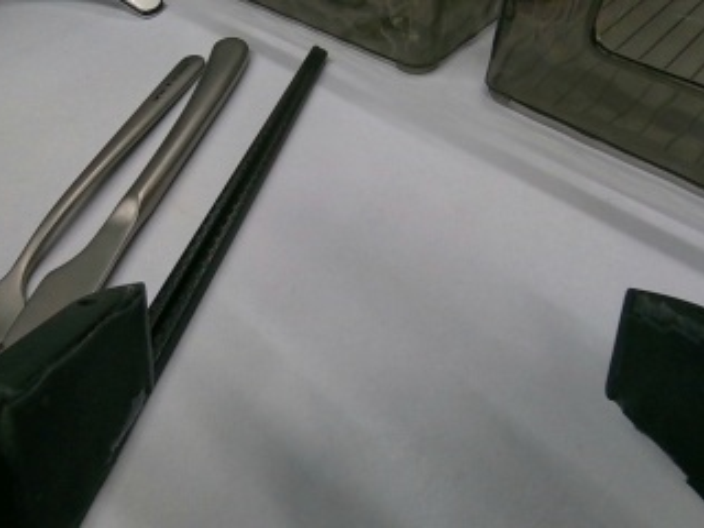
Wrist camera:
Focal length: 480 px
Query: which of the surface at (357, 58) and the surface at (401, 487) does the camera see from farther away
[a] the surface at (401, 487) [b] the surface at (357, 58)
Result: b
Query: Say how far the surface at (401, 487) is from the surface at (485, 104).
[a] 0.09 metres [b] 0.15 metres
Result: b
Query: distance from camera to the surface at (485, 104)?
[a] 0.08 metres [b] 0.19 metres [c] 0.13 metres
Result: b
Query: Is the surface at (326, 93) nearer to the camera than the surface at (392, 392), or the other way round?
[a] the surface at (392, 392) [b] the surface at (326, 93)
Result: a
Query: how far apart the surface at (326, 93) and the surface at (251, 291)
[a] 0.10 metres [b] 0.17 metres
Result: a
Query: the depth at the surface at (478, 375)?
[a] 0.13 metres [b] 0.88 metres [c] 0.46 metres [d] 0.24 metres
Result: a
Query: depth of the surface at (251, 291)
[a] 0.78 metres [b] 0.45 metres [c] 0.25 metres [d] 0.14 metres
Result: d
